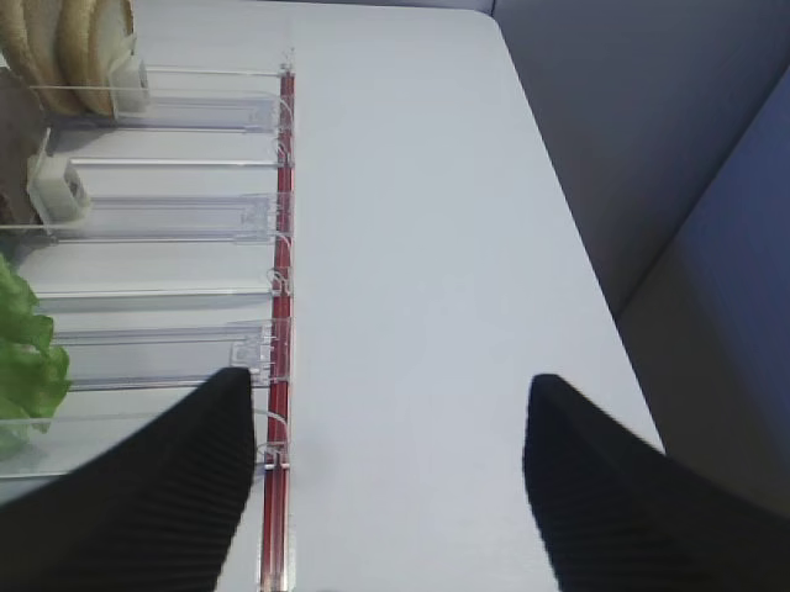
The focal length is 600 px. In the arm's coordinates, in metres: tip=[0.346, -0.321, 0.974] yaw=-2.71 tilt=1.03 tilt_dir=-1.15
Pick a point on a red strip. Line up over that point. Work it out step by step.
Red strip: at (282, 321)
Where the gripper would land: (382, 584)
Gap right in the picture ≈ -0.060 m
Gap up in the picture ≈ 0.135 m
Picture right, in the arm's axes = (cos(yaw), sin(yaw)) = (cos(-2.71), sin(-2.71)) = (-0.908, -0.418)
Picture up, in the arm's axes = (-sin(yaw), cos(yaw)) = (0.418, -0.908)
Move = gap right × picture right + gap up × picture up = -0.060 × (-0.908, -0.418) + 0.135 × (0.418, -0.908) = (0.111, -0.098) m
Goal = tip + move = (0.346, -0.321) + (0.111, -0.098) = (0.457, -0.419) m
Distance to move = √(0.111² + (-0.098)²) = 0.148 m
Lined up before the move (within 0.02 m)? 0.148 ≥ 0.02, so no
